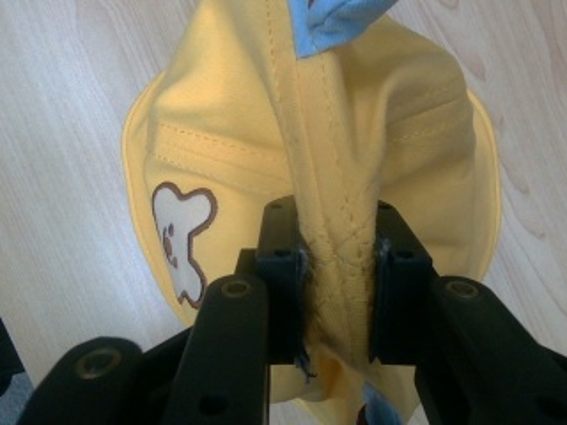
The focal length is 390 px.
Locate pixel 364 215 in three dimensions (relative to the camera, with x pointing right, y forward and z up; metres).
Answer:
(0.017, 0.082, -0.001)

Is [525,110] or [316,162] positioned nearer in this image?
[316,162]

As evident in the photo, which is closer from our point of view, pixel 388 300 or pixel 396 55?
pixel 388 300

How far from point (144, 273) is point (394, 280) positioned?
208 millimetres

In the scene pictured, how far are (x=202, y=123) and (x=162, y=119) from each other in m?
0.020

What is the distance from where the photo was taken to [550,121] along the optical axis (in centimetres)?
26.2

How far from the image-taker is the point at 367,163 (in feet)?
0.278

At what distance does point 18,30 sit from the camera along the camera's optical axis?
239 mm

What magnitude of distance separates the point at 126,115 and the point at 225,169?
16.0cm

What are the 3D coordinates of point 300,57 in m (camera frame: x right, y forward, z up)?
(0.004, 0.080, 0.032)

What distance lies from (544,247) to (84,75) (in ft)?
1.080

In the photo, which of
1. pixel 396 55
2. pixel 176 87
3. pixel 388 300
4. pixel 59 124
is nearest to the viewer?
pixel 388 300

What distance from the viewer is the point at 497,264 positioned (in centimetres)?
26.5

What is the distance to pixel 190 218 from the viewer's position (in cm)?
12.0

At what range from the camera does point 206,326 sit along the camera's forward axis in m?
0.062

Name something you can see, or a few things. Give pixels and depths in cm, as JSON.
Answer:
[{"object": "hat", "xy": [312, 133], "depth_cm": 8.1}]

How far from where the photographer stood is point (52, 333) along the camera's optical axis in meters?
0.249

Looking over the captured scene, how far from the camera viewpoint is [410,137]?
112 mm
